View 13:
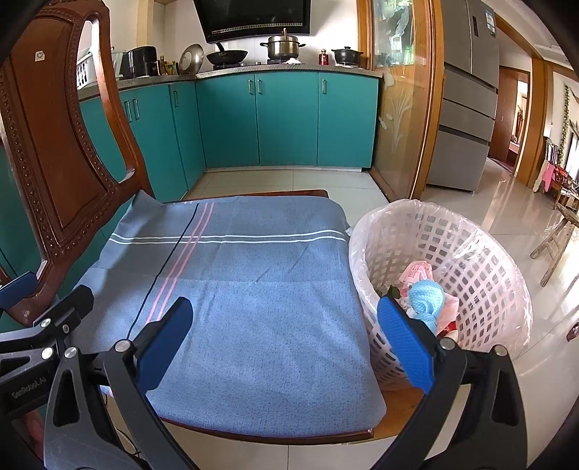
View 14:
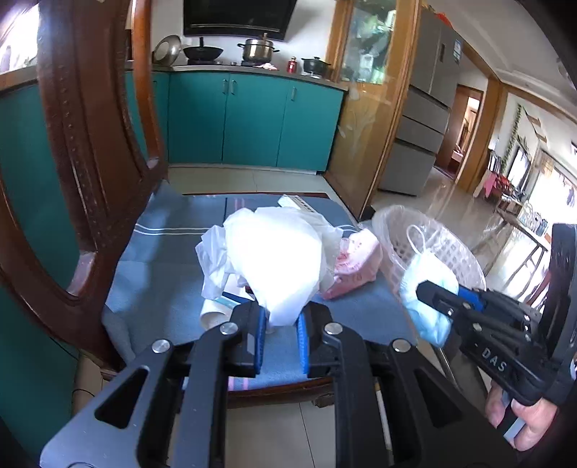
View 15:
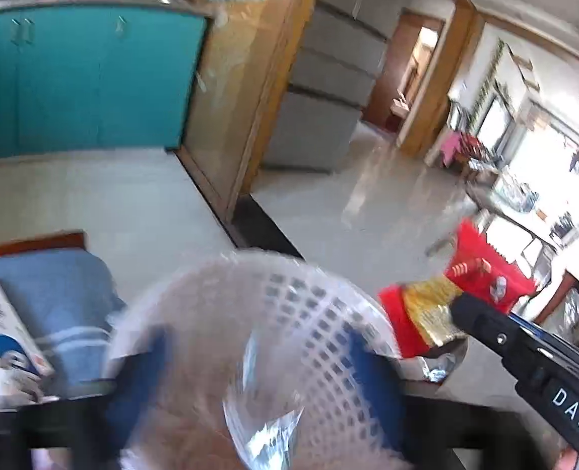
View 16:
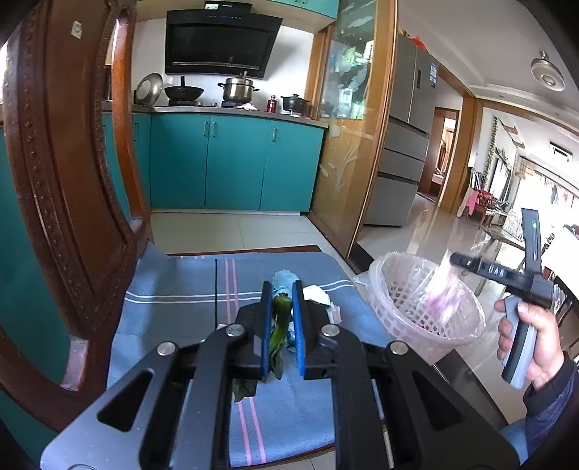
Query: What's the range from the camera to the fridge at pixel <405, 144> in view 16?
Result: approx. 159.4 cm
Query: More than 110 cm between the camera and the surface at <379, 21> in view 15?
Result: yes
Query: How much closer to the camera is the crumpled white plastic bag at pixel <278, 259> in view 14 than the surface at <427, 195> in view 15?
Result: 248.8 cm
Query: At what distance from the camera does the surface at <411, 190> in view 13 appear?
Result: approx. 101.3 cm
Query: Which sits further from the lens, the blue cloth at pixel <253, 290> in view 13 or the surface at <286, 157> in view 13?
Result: the surface at <286, 157> in view 13
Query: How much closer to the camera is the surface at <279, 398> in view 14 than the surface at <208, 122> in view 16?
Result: 108.5 cm
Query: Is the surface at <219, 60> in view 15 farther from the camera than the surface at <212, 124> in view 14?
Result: no
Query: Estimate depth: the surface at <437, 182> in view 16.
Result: approx. 407.4 cm
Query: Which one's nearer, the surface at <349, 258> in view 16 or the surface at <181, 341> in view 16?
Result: the surface at <181, 341> in view 16
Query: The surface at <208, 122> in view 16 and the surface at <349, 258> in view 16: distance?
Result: approx. 129.3 cm
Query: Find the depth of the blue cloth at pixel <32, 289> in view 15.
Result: approx. 21.7 cm
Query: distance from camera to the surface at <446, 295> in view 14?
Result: approx. 12.6 cm
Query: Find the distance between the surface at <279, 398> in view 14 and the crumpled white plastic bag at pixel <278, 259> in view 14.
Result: approx. 23.9 cm
